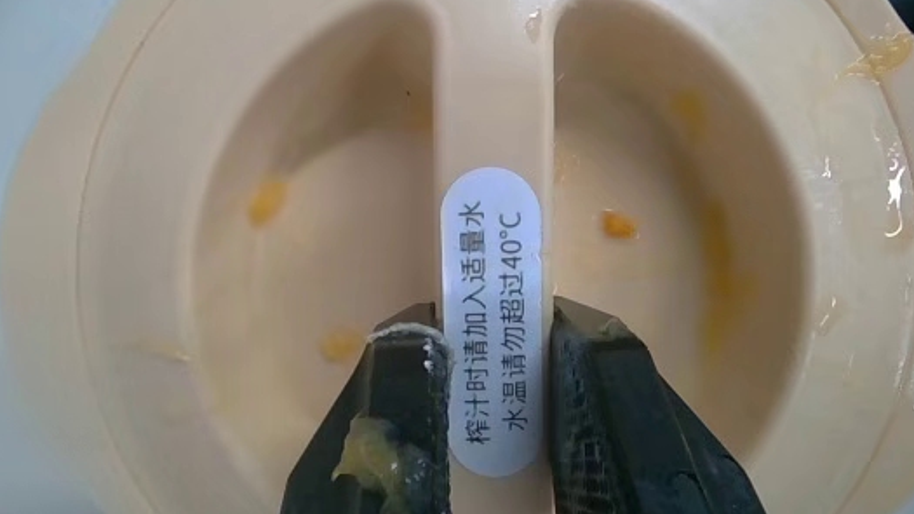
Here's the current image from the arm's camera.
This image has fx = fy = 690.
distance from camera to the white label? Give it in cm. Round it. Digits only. 9
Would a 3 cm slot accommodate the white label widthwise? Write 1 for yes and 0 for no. 1
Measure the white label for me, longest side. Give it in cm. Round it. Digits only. 4
